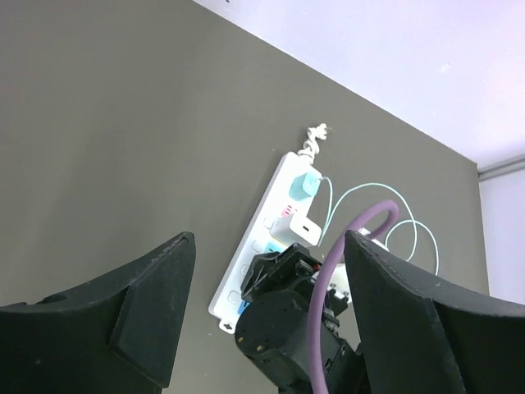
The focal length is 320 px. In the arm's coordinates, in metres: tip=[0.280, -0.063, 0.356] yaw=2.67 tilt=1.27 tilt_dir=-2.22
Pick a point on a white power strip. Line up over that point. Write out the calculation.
White power strip: at (289, 196)
Going straight down, the gripper lands at: (146, 288)
Offset right in the image ≈ 0.210 m
Offset up in the image ≈ 0.160 m
Image right, in the arm's axes = (cos(yaw), sin(yaw)) = (cos(2.67), sin(2.67)) = (-0.891, 0.454)
Image up, in the arm's axes = (-sin(yaw), cos(yaw)) = (-0.454, -0.891)
Move = offset right × image right + offset up × image up = 0.210 × (-0.891, 0.454) + 0.160 × (-0.454, -0.891) = (-0.260, -0.047) m
New position = tip + move = (0.280, -0.063) + (-0.260, -0.047) = (0.020, -0.110) m
Length of the move = √((-0.260)² + (-0.047)²) = 0.264 m
Lined up to begin with (within 0.02 m)? 0.264 ≥ 0.02, so no
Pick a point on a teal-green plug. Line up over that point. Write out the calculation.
Teal-green plug: at (305, 186)
Going straight down, the gripper lands at: (146, 288)
Offset right in the image ≈ 0.226 m
Offset up in the image ≈ 0.171 m
Image right, in the arm's axes = (cos(yaw), sin(yaw)) = (cos(2.67), sin(2.67)) = (-0.891, 0.454)
Image up, in the arm's axes = (-sin(yaw), cos(yaw)) = (-0.454, -0.891)
Move = offset right × image right + offset up × image up = 0.226 × (-0.891, 0.454) + 0.171 × (-0.454, -0.891) = (-0.279, -0.050) m
New position = tip + move = (0.280, -0.063) + (-0.279, -0.050) = (0.001, -0.113) m
Length of the move = √((-0.279)² + (-0.050)²) = 0.283 m
Lined up to begin with (within 0.02 m)? 0.283 ≥ 0.02, so no
